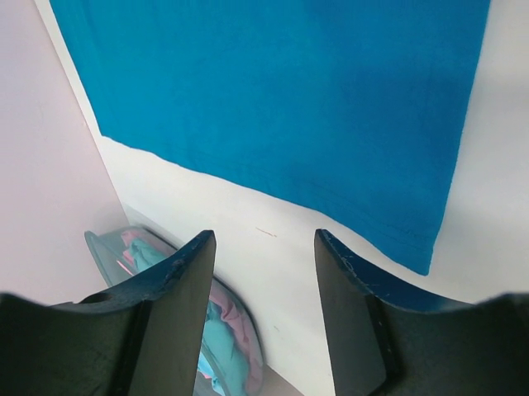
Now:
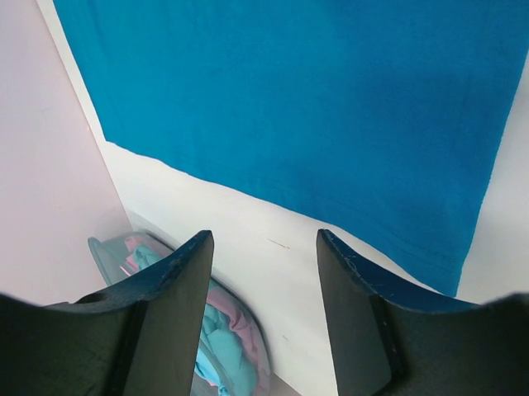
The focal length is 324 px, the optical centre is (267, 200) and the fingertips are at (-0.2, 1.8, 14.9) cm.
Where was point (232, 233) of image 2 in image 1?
[221, 223]
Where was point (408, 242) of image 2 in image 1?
[383, 223]
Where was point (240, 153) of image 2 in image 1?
[227, 142]
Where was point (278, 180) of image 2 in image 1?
[262, 167]
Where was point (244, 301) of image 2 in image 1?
[235, 292]
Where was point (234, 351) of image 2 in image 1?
[226, 341]
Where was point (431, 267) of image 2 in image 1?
[404, 246]
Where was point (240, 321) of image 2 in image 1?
[232, 311]
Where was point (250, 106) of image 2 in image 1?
[236, 95]
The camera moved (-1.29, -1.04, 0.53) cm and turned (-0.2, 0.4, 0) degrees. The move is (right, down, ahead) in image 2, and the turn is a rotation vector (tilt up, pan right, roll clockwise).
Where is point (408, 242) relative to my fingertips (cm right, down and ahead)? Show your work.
In image 1: (383, 223)
Lens distortion: small
Corrected for the turn = (383, 223) rotated by (0.2, -0.4, 0) degrees = (380, 222)
Parallax in x = 380 - 408 = -28 px
Pixels from centre = 380 - 267 = 113 px
Depth = (focal length * move right - pixels from centre * move ahead) / parallax = (324 * (-1.29) - 113 * 0.53) / (-28) = (-417.96 - 59.89) / (-28) = -477.85 / (-28) = 17.1 cm
Right of the camera = (x - centre x) * depth / focal length = (408 - 267) * 17.1 / 324 = 7.4 cm
Down from the camera = (y - centre y) * depth / focal length = (242 - 200) * 17.1 / 324 = 2.2 cm
From the fingertips = (right, down, depth) - fingertips = (7.4, 2.2, 17.1) - (-0.2, 1.8, 14.9) = (7.6, 0.4, 2.2) cm
Between the fingers? no
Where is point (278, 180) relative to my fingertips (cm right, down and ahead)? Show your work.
In image 1: (262, 167)
Lens distortion: small
Corrected for the turn = (262, 167) rotated by (0.2, -0.4, 0) degrees = (260, 166)
Parallax in x = 260 - 278 = -18 px
Pixels from centre = 260 - 267 = -7 px
Depth = (focal length * move right - pixels from centre * move ahead) / parallax = (324 * (-1.29) - (-7) * 0.53) / (-18) = (-417.96 - (-3.71)) / (-18) = -414.25 / (-18) = 23.0 cm
Right of the camera = (x - centre x) * depth / focal length = (278 - 267) * 23.0 / 324 = 0.8 cm
Down from the camera = (y - centre y) * depth / focal length = (180 - 200) * 23.0 / 324 = -1.4 cm
From the fingertips = (right, down, depth) - fingertips = (0.8, -1.4, 23.0) - (-0.2, 1.8, 14.9) = (1.0, -3.2, 8.1) cm
Between the fingers? no
